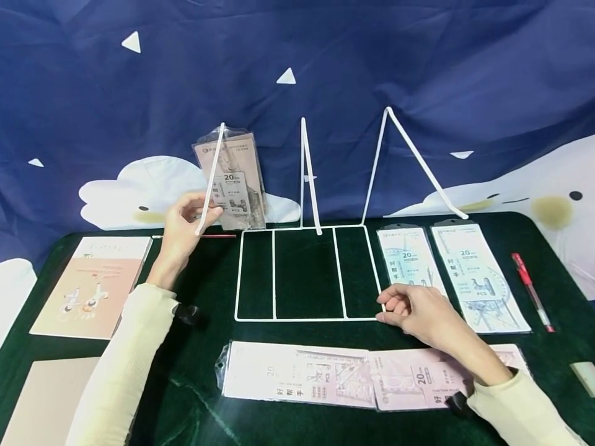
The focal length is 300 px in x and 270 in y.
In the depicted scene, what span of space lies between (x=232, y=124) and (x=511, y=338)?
0.550 m

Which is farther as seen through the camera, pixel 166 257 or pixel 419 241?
pixel 419 241

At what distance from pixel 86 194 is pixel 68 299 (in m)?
0.244

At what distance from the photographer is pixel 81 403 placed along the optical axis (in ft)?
1.127

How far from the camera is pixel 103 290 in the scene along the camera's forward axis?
55.8 centimetres

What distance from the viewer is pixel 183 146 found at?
17.17 inches

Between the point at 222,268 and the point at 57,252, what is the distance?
417mm

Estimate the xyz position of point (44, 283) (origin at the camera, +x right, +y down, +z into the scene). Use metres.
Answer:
(-0.548, 0.147, 0.588)

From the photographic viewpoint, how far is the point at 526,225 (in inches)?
24.98

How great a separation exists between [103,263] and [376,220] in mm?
596

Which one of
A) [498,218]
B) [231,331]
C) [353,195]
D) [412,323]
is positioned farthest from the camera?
[498,218]

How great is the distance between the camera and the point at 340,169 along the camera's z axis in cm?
51.1

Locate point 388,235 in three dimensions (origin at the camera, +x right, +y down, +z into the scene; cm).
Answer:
(18.1, 2.7, 61.9)

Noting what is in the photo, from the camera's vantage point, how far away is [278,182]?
1.752ft

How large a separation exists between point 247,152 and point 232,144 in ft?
0.086

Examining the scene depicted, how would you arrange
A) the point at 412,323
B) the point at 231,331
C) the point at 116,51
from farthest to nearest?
the point at 231,331 > the point at 412,323 > the point at 116,51

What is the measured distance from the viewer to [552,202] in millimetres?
594

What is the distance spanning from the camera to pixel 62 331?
50.7cm

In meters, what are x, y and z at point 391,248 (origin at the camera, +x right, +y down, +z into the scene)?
(0.179, 0.055, 0.595)

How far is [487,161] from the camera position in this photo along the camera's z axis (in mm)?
449

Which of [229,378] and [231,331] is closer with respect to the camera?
[229,378]

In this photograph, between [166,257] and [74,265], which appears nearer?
[166,257]

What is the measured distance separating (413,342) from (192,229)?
0.404 meters
